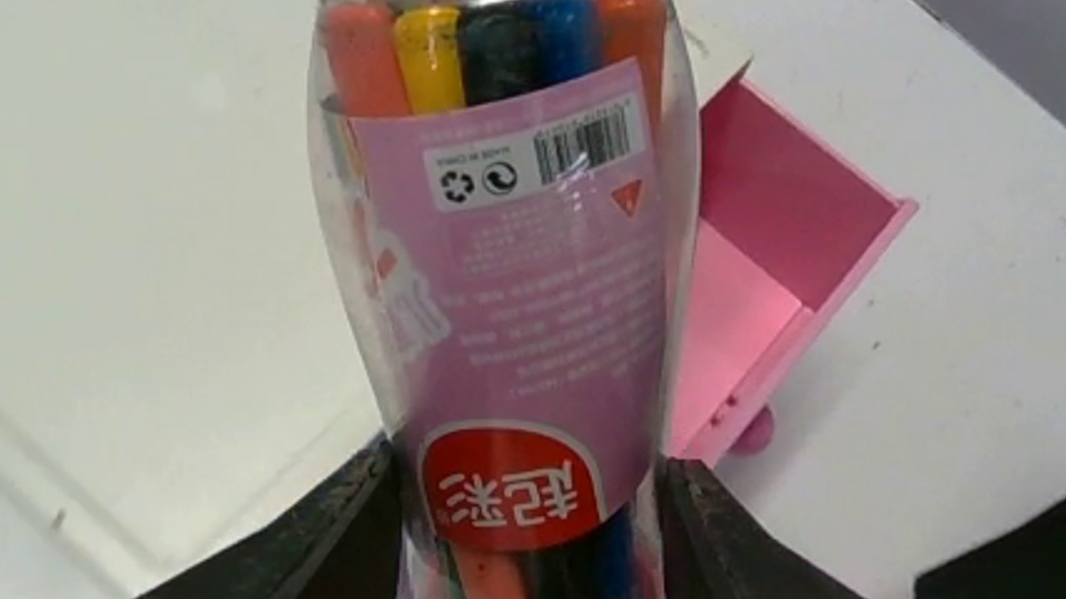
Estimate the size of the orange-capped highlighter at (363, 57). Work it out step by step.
Actual span ≈ 1.2 cm
Opposite edges: (354, 3), (374, 116)
Span in the image = sqrt((374 - 354)^2 + (116 - 3)^2) = 115 px
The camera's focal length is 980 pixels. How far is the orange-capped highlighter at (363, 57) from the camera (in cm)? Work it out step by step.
Depth = focal length * actual span / span in the image = 980 * 1.2 / 115 = 10.2 cm
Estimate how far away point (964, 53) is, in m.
0.53
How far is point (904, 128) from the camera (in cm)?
50.6
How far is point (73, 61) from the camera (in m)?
0.25
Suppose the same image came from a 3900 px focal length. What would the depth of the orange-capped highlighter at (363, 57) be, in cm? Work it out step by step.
Depth = focal length * actual span / span in the image = 3900 * 1.2 / 115 = 40.7 cm
